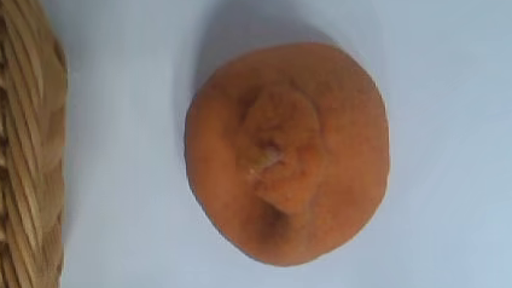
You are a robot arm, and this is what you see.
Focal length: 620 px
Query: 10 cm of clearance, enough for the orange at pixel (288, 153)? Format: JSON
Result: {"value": true}
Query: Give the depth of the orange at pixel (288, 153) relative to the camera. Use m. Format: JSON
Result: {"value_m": 0.19}
